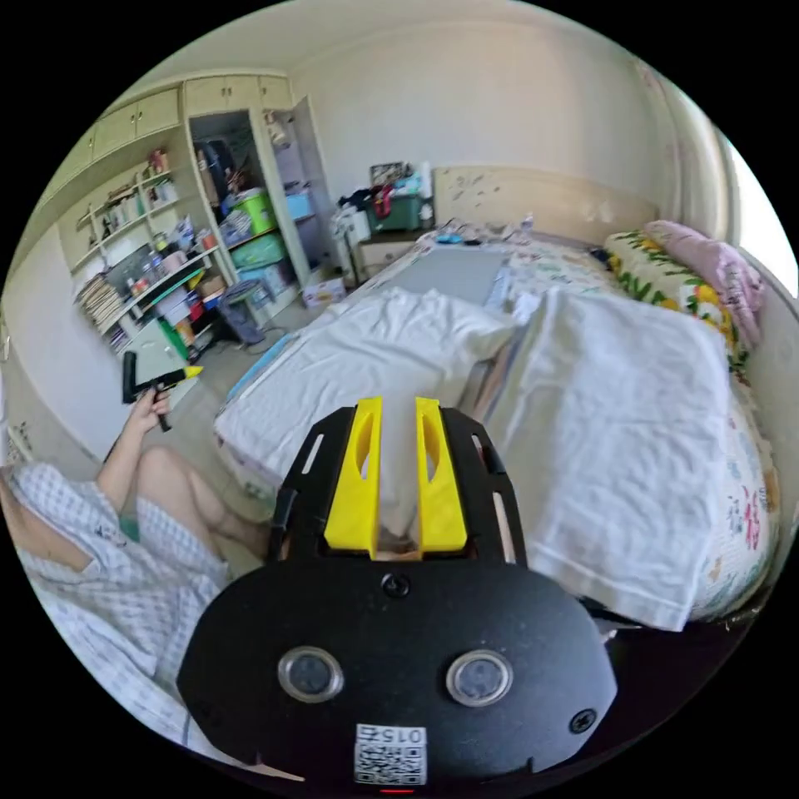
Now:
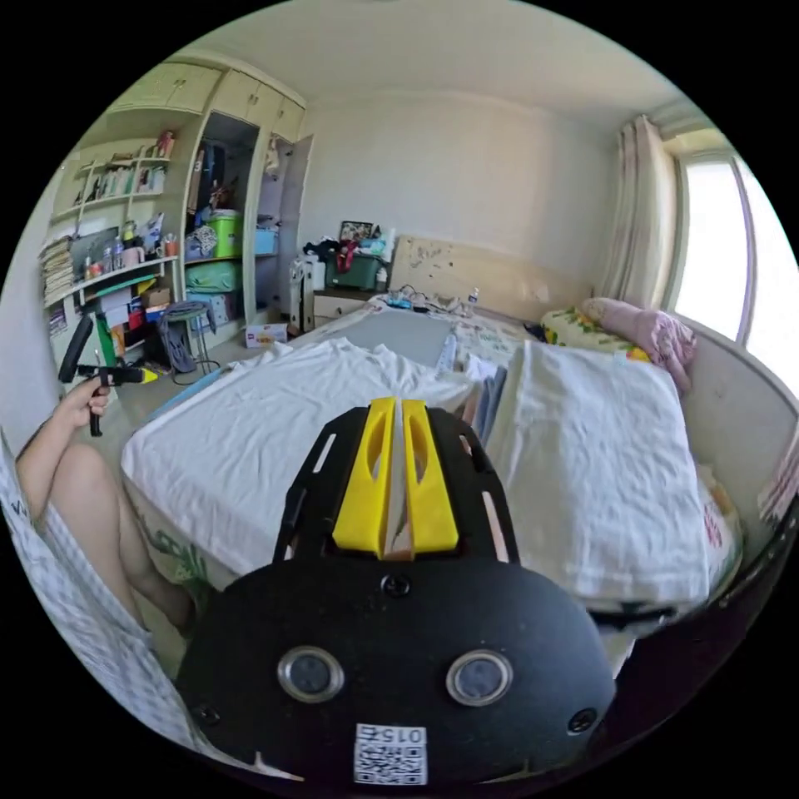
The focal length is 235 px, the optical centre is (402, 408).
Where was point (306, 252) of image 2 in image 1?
[342, 206]
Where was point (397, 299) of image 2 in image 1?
[445, 234]
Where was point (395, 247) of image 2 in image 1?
[433, 181]
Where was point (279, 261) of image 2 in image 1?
[319, 220]
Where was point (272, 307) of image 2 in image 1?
[324, 264]
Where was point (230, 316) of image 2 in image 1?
[285, 282]
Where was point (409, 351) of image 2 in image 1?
[460, 292]
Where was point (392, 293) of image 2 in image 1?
[440, 229]
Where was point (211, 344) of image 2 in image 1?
[274, 312]
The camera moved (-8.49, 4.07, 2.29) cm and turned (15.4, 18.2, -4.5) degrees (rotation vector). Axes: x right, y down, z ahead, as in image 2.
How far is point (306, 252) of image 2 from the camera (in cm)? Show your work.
In image 1: (342, 206)
Lens distortion: too large to triangulate
Depth ≈ 198.2 cm
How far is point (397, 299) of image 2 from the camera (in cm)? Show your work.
In image 1: (445, 234)
Lens distortion: too large to triangulate
Depth ≈ 194.3 cm
